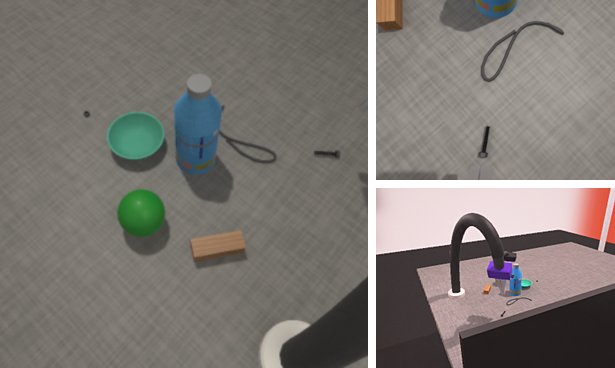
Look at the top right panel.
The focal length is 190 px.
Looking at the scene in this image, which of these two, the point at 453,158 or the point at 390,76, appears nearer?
the point at 453,158

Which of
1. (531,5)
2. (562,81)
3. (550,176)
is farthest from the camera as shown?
(531,5)

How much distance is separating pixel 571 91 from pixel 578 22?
0.347ft

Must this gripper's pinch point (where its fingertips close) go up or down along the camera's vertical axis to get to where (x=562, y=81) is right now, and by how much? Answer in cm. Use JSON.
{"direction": "up", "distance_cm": 6.9}

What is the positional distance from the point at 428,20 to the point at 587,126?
0.27 metres

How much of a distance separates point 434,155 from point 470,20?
0.645 feet

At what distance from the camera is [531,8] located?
11.36 inches

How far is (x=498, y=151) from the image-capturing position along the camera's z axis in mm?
252

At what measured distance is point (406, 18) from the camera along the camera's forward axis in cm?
28.6

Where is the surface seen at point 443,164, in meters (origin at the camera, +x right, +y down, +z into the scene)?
(-0.068, 0.097, 0.249)

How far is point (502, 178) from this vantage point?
246 millimetres

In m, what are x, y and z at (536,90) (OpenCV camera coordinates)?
(0.057, 0.000, 0.266)

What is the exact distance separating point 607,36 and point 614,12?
41mm

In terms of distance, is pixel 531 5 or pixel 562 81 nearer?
pixel 562 81

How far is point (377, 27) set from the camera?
284 millimetres

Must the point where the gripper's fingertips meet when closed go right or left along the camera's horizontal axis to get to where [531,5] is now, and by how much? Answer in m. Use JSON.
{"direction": "right", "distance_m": 0.065}

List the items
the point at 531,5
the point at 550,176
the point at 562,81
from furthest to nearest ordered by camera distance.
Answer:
the point at 531,5 → the point at 562,81 → the point at 550,176

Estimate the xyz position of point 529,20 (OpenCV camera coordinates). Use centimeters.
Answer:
(5.0, -10.3, 28.5)

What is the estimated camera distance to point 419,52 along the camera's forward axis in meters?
0.28

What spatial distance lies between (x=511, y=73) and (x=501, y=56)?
0.03 meters

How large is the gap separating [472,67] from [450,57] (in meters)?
0.04

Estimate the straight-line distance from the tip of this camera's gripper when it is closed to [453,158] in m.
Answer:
0.12

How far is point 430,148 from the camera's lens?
0.25 meters

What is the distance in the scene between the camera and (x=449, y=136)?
0.837 feet

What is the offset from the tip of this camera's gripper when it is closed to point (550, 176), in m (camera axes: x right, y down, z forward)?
(0.082, 0.054, 0.105)

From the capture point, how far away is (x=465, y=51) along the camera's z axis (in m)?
0.28

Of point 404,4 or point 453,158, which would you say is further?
point 404,4
